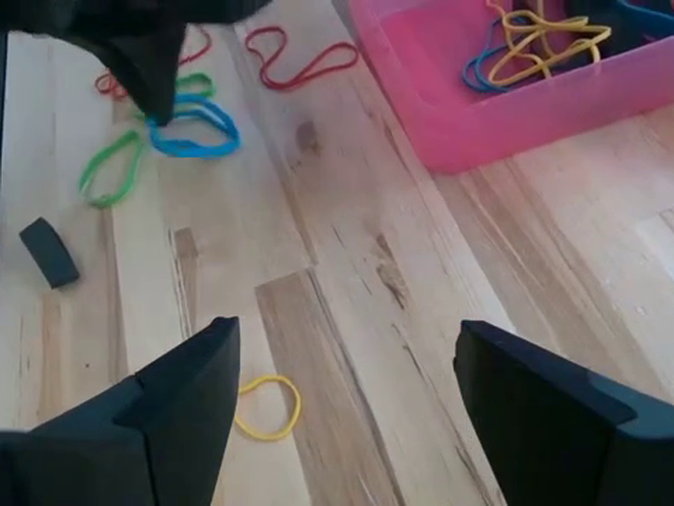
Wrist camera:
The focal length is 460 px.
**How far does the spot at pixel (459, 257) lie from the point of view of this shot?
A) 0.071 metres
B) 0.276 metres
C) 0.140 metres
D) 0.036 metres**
B

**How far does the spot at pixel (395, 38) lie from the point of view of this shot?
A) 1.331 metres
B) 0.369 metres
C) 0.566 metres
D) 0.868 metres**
B

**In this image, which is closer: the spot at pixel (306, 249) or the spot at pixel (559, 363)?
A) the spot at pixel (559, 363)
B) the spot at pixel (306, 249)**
A

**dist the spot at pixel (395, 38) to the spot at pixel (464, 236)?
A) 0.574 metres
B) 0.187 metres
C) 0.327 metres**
B

